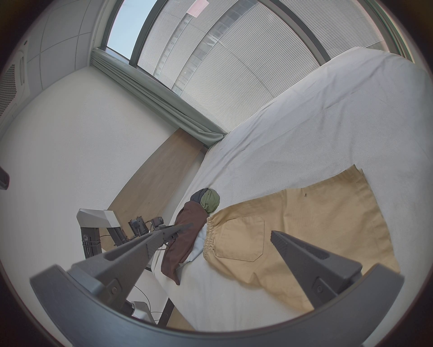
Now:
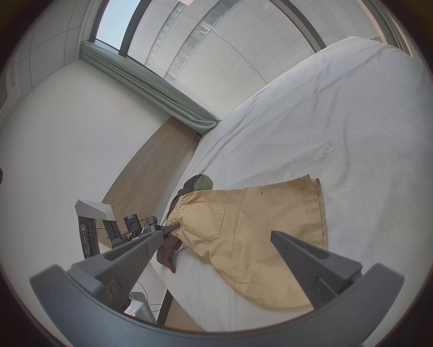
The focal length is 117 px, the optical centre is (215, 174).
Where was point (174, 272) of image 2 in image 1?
[178, 284]
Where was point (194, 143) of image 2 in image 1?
[200, 154]
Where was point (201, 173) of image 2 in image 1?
[208, 186]
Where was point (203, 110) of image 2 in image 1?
[210, 123]
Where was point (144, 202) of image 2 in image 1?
[150, 212]
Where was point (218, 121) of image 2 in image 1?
[225, 134]
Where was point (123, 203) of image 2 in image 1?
[129, 212]
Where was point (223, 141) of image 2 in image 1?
[230, 156]
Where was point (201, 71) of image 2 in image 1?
[209, 84]
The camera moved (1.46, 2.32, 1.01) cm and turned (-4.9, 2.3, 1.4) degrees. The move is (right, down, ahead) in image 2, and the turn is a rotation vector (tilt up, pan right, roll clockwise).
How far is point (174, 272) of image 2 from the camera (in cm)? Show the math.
In image 1: (178, 284)
Lens distortion: too large to triangulate
Estimated depth ≈ 37.6 cm
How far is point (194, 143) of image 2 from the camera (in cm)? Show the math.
In image 1: (200, 154)
Lens distortion: small
With the camera's turn undone = (200, 154) rotated by (4.9, -2.3, -1.4) degrees = (194, 144)
Disparity in y = 144 - 143 = 1 px, too small to triangulate
Estimated depth ≈ 141.9 cm
